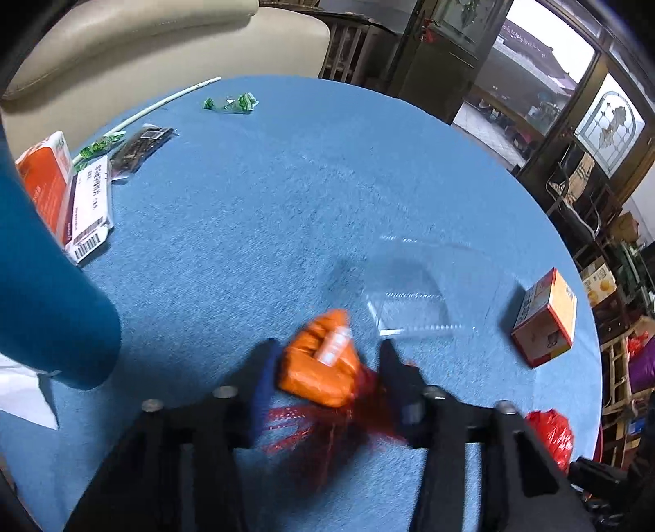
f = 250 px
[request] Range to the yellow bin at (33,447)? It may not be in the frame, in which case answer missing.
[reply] missing
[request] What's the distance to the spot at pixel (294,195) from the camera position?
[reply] 18.6 centimetres
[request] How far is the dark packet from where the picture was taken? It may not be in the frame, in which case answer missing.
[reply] 17.2 centimetres
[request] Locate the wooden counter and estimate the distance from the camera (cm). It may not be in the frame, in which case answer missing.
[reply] missing
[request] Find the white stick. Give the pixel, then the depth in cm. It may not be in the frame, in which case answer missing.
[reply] (144,111), 22.2 centimetres
